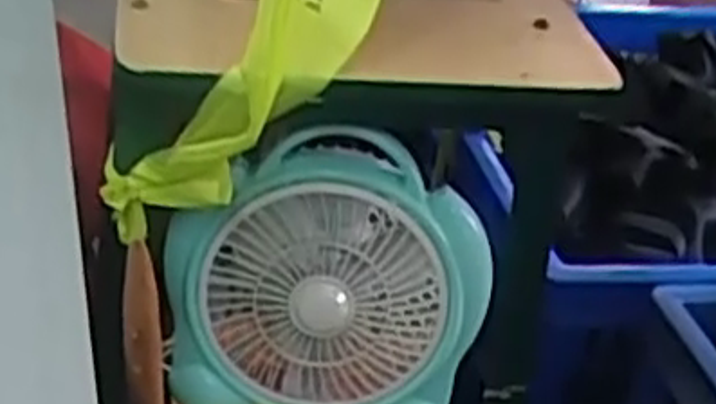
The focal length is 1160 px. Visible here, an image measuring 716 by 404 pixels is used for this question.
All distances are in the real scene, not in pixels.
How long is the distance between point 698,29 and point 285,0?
0.987 m

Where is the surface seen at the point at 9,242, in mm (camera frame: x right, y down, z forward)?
(-176, 20, 578)

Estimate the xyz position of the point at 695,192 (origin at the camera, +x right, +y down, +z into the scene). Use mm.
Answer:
(371, -10, 1307)

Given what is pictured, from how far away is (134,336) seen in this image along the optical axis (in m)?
0.627

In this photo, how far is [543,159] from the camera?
1.205 meters

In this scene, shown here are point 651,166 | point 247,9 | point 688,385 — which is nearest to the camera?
point 247,9

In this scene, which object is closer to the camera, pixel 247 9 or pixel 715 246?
pixel 247 9

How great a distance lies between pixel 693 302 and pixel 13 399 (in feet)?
2.290

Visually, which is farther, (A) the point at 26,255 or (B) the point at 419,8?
(B) the point at 419,8

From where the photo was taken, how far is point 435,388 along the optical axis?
898 millimetres

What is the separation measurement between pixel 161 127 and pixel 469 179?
45.2 centimetres

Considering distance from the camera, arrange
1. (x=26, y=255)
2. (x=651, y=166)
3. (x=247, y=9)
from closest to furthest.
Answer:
(x=26, y=255), (x=247, y=9), (x=651, y=166)

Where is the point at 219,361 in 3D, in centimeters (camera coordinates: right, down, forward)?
(-10.7, 12.3, 88.5)

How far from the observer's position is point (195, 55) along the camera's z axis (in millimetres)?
860

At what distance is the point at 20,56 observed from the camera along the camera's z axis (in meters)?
0.746

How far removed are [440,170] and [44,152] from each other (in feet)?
2.532

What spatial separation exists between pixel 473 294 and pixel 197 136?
26.0 cm

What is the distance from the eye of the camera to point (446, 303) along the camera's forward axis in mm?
873

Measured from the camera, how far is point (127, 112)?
0.769 m

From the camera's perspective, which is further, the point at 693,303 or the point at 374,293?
the point at 693,303

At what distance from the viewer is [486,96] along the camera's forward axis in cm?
78.1

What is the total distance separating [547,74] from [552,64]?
0.69 inches

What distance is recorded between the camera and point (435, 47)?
30.13 inches
